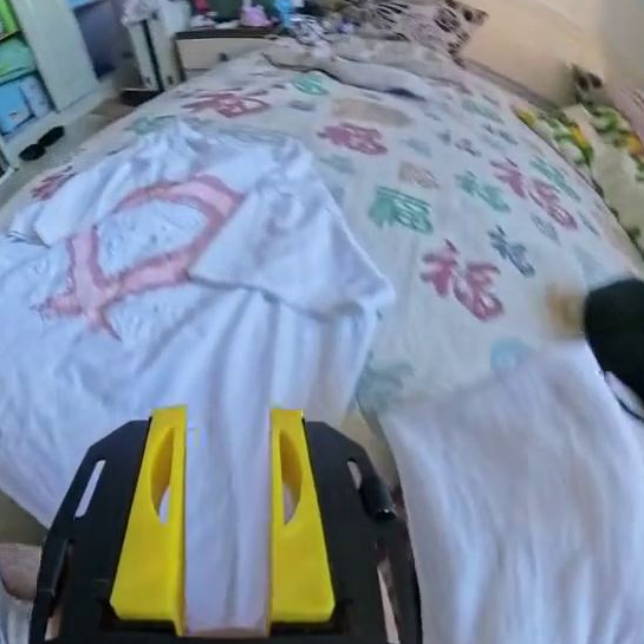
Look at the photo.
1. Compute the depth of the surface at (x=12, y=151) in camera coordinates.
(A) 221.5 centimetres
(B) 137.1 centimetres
(B)
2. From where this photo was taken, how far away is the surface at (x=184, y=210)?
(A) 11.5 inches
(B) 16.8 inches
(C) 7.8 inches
(B)
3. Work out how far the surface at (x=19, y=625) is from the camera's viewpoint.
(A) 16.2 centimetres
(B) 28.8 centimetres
(A)
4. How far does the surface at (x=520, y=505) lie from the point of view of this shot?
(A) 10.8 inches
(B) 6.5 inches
(B)
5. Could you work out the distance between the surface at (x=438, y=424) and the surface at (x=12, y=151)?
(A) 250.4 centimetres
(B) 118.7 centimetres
(A)
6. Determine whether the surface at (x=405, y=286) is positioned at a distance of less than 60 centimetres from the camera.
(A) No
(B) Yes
(B)
